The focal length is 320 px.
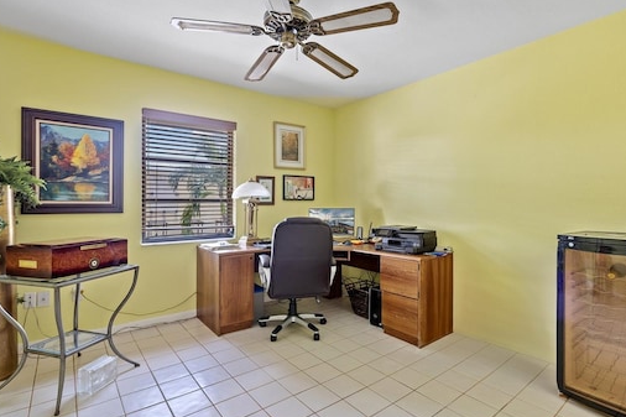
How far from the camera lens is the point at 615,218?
2.13 meters

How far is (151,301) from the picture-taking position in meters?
3.13

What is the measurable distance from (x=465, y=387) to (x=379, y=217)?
204cm

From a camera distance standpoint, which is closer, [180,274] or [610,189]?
[610,189]

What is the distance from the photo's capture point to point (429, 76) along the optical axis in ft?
10.5

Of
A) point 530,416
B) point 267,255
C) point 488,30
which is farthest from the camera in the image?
point 267,255

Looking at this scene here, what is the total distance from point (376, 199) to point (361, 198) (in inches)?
10.2

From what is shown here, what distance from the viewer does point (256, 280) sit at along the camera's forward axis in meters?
3.67

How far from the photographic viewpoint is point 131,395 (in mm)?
2067

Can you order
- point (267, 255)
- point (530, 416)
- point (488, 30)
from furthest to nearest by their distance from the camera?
point (267, 255), point (488, 30), point (530, 416)

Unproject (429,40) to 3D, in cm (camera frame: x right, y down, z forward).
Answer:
(92, -132, 247)

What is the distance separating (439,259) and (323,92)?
89.1 inches

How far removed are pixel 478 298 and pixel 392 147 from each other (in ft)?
5.82

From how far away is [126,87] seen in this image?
2.95 m

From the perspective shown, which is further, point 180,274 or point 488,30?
point 180,274

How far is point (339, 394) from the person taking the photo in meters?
2.07

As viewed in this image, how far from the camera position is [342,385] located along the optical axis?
216 cm

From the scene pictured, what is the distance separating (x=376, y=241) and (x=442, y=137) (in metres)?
1.24

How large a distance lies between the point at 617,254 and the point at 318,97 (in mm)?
3174

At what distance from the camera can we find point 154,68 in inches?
121

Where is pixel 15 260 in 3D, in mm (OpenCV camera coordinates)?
(-1825, 316, 2017)

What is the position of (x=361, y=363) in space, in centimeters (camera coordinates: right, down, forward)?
(37, 117, 246)
